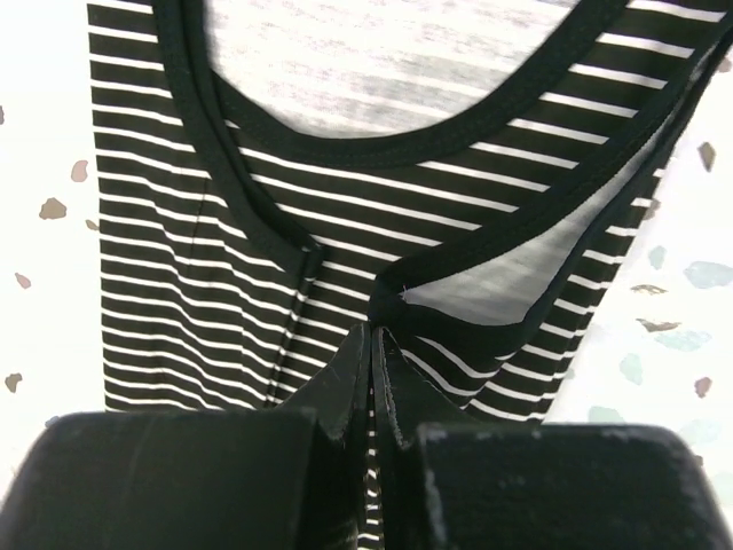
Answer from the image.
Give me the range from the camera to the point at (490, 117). 149 mm
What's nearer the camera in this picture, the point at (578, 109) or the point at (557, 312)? The point at (578, 109)
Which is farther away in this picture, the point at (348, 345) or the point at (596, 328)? The point at (596, 328)
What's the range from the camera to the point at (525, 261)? 159 mm
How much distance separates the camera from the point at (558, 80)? 139 mm
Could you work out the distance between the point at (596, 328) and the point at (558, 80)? 88 mm
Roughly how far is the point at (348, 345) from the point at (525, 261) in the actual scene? 75 mm
